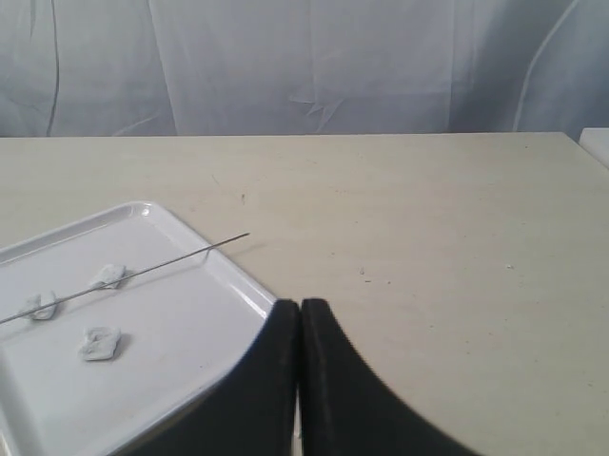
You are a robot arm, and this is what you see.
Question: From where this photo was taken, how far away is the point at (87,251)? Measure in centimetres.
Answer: The estimated depth of the point at (87,251) from the camera is 45.1 centimetres.

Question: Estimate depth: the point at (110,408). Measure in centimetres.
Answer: The camera sees the point at (110,408) at a depth of 30.7 centimetres.

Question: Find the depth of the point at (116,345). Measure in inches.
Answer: The point at (116,345) is at a depth of 13.7 inches.

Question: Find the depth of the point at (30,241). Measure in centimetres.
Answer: Looking through the camera, the point at (30,241) is about 45.4 centimetres away.

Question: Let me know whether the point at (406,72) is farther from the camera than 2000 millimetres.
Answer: no

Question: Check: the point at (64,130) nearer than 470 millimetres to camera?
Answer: no

